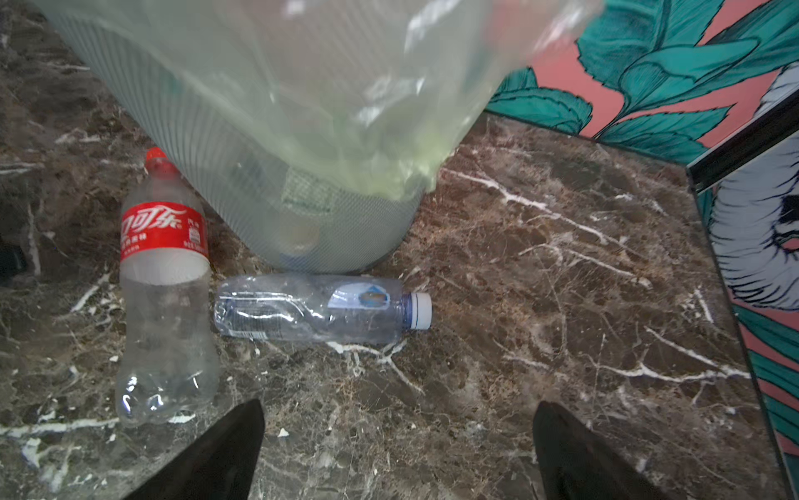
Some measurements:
> If this image were projected onto a thin translucent screen, which side of the white cap at (420, 299) would the bottle at (167, 377) seem to be on, left or right, to someone standing beside the projector?
left
> If I'm looking into the lens and want the bottle at (167, 377) moved next to the white cap at (420, 299), do I move it to my left or right?
left
> If you faced the camera, which of your ears, right or left, would be nearer to the red label at (159, 224)?
right
